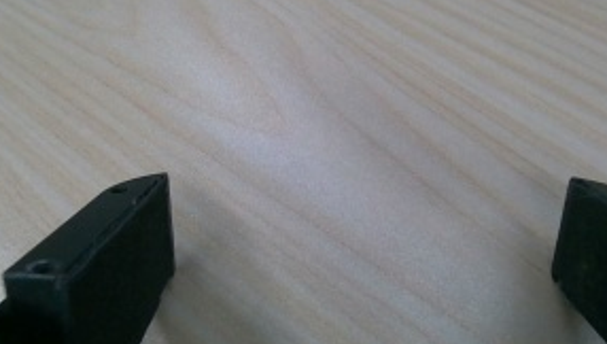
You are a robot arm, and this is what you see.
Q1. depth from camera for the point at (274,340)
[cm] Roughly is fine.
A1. 10 centimeters

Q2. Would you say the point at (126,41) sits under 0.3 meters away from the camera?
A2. yep

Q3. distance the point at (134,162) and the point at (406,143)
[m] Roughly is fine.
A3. 0.07 meters

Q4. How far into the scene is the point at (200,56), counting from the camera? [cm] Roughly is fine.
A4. 13 centimeters

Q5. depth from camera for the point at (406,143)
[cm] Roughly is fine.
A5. 12 centimeters

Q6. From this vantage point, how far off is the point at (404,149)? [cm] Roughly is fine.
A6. 12 centimeters

